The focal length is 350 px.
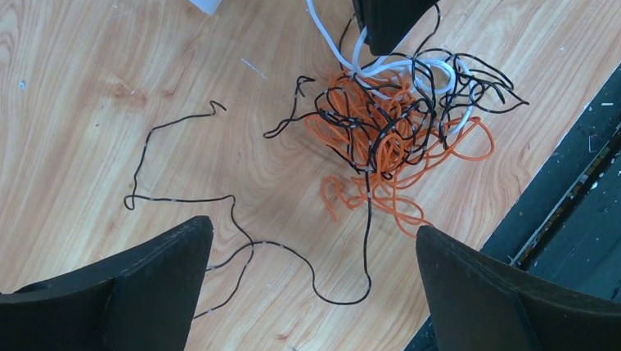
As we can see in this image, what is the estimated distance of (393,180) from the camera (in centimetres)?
25.4

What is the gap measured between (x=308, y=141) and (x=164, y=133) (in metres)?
0.108

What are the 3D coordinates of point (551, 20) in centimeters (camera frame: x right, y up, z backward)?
(16.1, 10.4, -23.5)

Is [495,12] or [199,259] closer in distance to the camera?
[199,259]

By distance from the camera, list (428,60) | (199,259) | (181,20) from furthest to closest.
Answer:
1. (181,20)
2. (428,60)
3. (199,259)

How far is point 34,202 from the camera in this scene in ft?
0.918

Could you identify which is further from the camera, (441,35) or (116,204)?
(116,204)

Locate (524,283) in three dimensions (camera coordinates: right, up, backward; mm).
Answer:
(52, -27, -85)

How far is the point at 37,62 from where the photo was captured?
26.3 cm

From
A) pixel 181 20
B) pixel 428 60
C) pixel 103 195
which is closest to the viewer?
pixel 428 60

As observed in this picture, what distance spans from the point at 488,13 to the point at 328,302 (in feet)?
0.777

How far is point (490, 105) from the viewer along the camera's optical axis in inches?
9.66

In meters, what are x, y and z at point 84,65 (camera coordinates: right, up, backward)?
(-0.166, 0.080, -0.261)

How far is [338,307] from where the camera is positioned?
27.6cm

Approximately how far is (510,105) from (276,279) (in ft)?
0.698

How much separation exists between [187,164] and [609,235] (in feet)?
1.038

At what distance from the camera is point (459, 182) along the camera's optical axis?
10.03 inches

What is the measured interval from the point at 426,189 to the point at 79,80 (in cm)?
26.8

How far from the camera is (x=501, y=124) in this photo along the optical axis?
247 millimetres

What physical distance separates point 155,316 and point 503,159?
0.795ft

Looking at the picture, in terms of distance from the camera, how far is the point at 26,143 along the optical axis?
273 mm

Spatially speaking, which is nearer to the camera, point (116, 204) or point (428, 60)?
point (428, 60)

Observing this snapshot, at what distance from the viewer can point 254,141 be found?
0.261 metres
